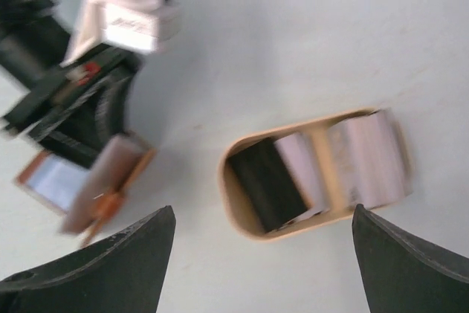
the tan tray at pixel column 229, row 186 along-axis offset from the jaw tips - 11.6 centimeters
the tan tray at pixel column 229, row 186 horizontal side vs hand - Left
